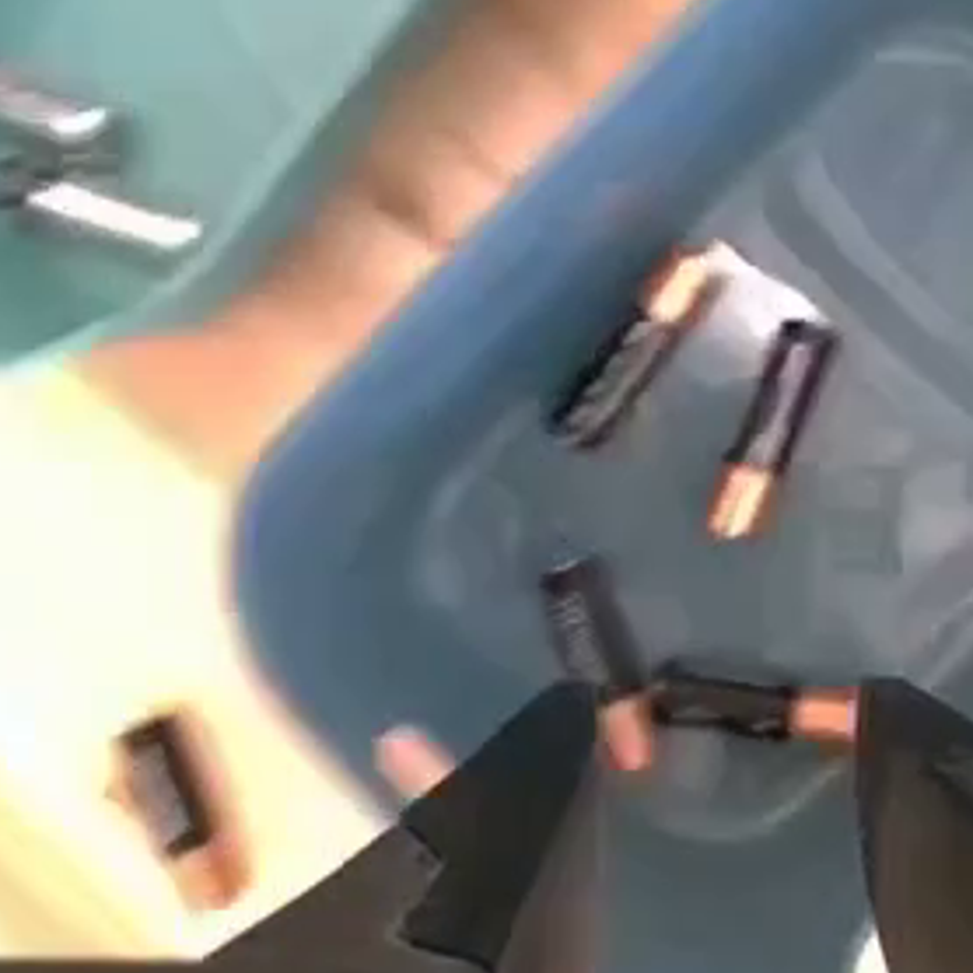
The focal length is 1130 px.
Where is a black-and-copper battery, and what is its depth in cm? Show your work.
Position in the image: (799, 351)
Endpoints: (725, 537), (813, 324)
Size in the image = √((813 − 725)² + (537 − 324)²) = 230 px
Real size ≈ 5.1 cm
Distance = focal length × real size ÷ size in the image = 1130 × 5.1 ÷ 230 = 25.1 cm
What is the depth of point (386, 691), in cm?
21.9
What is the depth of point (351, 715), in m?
0.20
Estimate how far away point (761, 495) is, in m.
0.25
